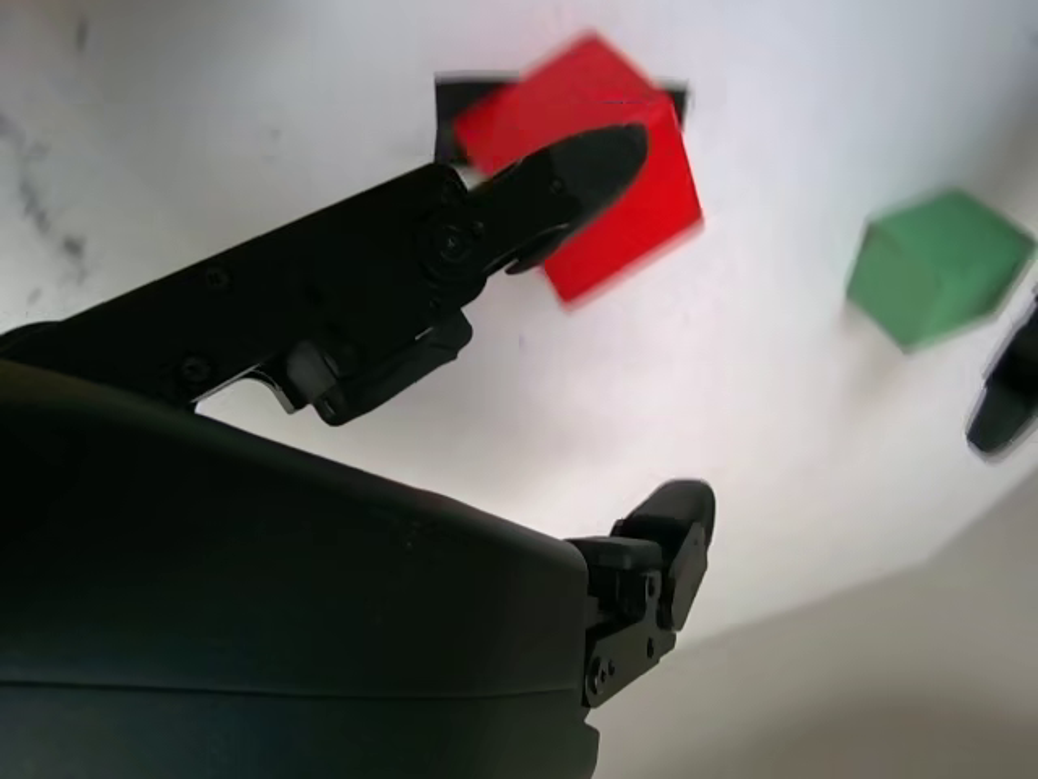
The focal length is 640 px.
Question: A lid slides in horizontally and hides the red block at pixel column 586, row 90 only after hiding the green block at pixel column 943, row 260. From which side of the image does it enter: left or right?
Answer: Right.

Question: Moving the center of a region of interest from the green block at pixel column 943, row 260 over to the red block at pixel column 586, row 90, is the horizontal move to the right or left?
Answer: Left.

